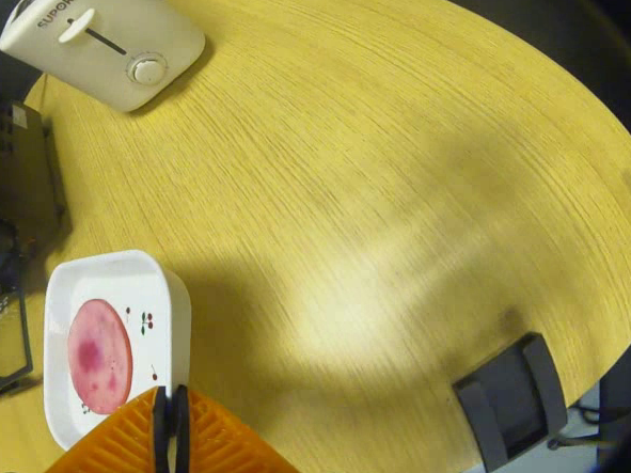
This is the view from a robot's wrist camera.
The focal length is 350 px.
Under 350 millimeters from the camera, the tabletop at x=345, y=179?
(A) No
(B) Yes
B
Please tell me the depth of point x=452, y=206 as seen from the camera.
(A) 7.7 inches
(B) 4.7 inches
A
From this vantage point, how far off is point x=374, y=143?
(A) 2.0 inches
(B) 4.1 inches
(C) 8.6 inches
C
